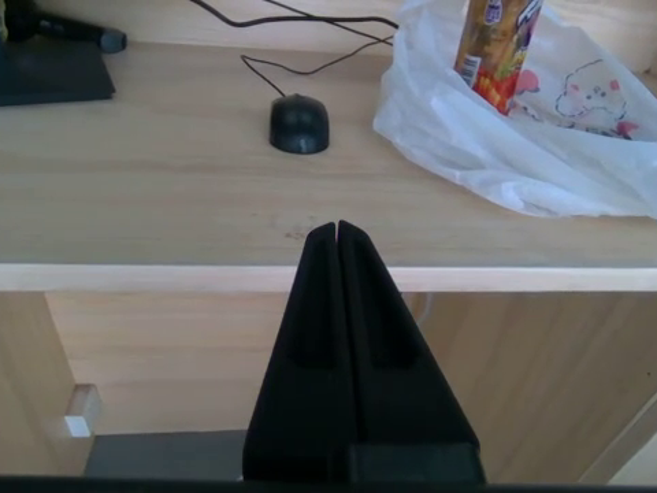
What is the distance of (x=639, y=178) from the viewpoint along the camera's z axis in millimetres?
269

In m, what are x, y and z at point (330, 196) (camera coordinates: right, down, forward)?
(-0.001, -0.035, 0.321)

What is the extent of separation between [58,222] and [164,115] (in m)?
0.19

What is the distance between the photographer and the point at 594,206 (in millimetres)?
311

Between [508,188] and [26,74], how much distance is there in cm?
46.3

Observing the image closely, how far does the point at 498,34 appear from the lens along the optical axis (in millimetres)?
408

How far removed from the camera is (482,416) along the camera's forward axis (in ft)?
2.27

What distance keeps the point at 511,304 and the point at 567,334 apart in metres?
0.11

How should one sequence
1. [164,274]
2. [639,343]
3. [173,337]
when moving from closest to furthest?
[164,274] → [639,343] → [173,337]

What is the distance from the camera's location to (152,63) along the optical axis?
1.741 ft

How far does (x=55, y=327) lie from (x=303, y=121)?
75.4cm

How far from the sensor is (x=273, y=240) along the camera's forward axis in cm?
26.8

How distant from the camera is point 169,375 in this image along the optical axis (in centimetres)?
99.1

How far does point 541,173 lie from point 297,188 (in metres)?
0.17

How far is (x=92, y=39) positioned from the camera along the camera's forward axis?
541mm

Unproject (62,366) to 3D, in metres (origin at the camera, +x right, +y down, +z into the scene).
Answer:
(-0.562, 0.252, 0.884)

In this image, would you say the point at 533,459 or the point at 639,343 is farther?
the point at 533,459

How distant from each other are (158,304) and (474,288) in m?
0.73

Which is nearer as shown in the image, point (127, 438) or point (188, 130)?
point (188, 130)

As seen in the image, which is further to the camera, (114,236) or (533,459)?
(533,459)

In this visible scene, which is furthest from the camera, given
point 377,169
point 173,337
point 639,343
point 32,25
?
point 173,337

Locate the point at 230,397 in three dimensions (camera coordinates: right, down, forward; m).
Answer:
(-0.249, 0.377, 1.078)

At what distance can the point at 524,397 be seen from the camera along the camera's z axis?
23.20 inches
